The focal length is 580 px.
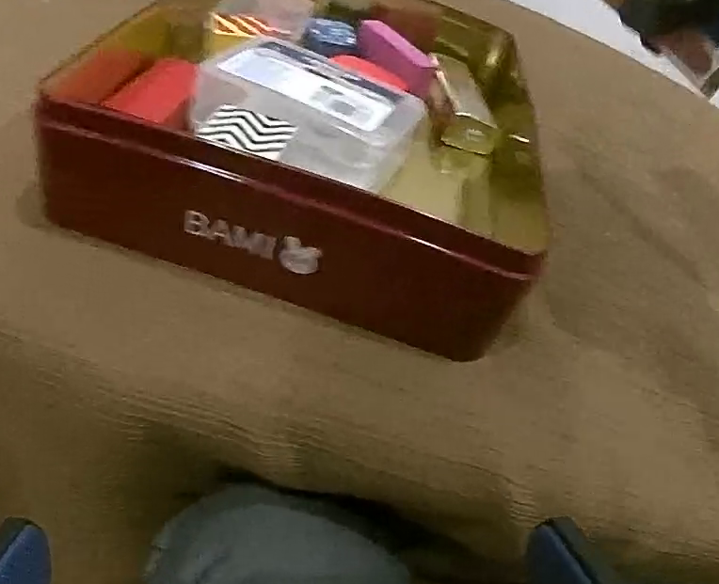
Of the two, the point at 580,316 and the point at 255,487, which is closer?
the point at 255,487

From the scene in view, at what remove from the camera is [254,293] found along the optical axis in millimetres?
198

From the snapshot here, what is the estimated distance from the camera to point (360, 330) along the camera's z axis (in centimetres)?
20.2

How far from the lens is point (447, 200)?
273mm

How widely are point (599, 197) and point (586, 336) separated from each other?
125 millimetres

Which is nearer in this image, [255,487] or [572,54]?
[255,487]

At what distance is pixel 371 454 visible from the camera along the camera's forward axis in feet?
0.591

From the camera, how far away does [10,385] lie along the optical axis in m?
0.182

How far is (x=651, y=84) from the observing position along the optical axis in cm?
54.4

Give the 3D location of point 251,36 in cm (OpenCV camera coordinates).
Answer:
(-4.9, -12.7, 26.4)

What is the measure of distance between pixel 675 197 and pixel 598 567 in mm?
358

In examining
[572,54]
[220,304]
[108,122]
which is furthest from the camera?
[572,54]

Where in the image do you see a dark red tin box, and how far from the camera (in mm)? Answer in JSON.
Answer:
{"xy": [295, 245], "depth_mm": 181}

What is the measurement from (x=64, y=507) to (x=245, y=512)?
0.114 m

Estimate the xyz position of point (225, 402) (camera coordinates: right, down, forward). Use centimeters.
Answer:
(-4.1, 3.4, 17.4)

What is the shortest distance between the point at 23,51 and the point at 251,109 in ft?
0.569

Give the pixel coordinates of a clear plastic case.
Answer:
(309, 109)

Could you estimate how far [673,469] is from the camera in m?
0.206

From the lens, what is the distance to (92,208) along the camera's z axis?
0.606ft
